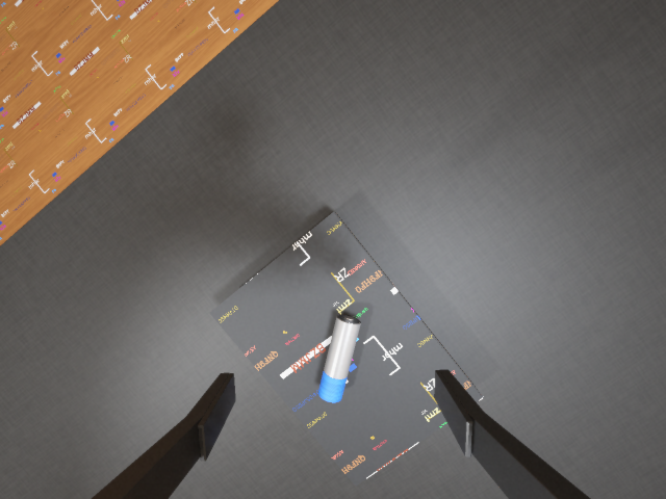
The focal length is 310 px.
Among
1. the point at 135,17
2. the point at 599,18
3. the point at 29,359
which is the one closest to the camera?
the point at 599,18

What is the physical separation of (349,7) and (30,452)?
559 mm

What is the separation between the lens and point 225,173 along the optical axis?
0.957 feet

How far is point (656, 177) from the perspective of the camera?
0.273m

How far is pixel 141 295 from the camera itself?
1.012ft

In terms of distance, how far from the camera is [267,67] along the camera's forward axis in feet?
0.919

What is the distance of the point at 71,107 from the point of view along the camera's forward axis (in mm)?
974

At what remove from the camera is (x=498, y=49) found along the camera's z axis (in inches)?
10.59

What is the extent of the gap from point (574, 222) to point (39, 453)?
598mm

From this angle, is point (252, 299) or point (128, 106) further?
point (128, 106)

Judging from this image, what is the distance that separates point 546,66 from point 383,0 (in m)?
0.155

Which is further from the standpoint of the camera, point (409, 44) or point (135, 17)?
point (135, 17)

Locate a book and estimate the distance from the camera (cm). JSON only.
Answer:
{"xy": [384, 359], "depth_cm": 27.0}

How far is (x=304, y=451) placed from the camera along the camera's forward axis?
31.7cm

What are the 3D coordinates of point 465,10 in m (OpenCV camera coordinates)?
(0.116, -0.209, 0.267)

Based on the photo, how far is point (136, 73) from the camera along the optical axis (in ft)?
3.128

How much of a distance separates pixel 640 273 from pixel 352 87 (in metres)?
0.316

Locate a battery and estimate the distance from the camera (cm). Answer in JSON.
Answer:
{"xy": [339, 358], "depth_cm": 25.0}

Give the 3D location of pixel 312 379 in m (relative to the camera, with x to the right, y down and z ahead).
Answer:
(-0.018, 0.118, 0.275)
